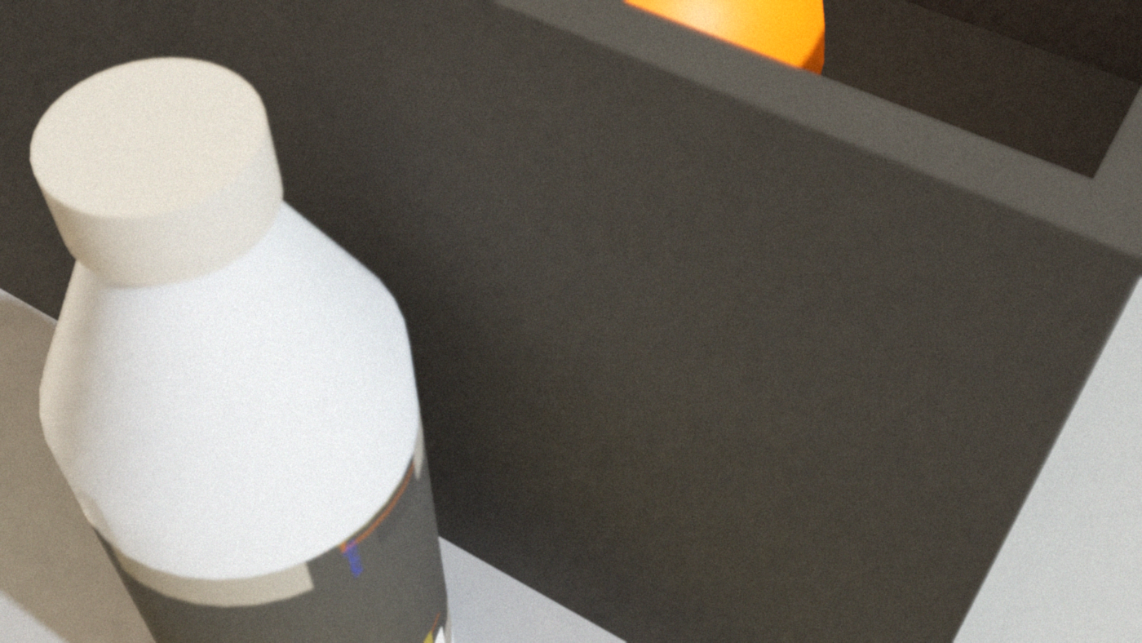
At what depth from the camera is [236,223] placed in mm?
172

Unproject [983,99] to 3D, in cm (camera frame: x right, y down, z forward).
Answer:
(13.0, -7.0, 41.9)

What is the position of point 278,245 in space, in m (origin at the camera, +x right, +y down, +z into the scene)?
(-0.041, -0.011, 0.187)

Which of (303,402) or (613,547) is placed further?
(613,547)

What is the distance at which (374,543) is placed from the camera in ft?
0.719

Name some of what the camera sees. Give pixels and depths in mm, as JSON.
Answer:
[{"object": "bottle", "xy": [228, 378], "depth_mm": 185}]

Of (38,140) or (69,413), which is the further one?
(69,413)

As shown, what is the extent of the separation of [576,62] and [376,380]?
2.28 inches

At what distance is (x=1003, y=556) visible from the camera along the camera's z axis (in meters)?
0.320

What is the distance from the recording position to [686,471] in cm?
24.0

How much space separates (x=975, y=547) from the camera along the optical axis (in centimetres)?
20.9

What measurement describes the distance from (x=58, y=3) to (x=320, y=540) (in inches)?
4.58

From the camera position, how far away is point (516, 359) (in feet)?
0.806

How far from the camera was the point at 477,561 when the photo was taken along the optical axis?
1.047 ft

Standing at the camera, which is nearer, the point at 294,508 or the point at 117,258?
the point at 117,258

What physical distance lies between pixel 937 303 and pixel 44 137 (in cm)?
11.9

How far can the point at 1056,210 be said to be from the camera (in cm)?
15.8

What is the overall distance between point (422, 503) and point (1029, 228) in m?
0.119
